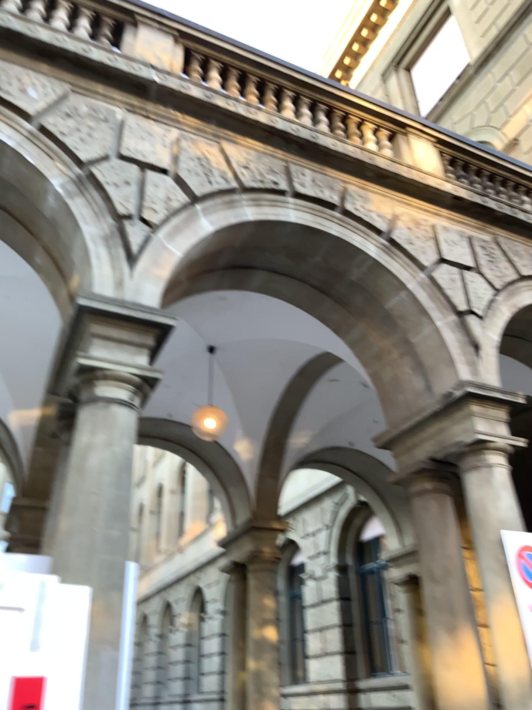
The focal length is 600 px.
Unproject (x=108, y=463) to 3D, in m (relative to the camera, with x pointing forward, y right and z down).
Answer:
(3.22, -0.85, 0.62)

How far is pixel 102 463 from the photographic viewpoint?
3.21m

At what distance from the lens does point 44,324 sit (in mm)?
4434

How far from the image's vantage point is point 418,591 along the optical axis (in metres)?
4.96

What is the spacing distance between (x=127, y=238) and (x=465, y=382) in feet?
9.56

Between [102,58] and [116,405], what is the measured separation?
2.76 meters

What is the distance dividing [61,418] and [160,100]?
2.68m

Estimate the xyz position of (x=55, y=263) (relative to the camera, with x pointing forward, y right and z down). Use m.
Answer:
(4.57, -1.61, -0.65)

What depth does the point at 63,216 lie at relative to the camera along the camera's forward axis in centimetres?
412

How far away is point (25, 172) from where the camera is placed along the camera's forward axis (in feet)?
13.7

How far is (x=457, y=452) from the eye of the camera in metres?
4.74

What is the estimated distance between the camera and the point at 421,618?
4.88m

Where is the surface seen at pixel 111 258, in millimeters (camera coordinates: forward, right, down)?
(3961, -1024, -597)

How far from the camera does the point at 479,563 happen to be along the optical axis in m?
4.28

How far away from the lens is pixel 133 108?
4711 millimetres

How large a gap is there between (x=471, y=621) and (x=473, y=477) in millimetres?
1018
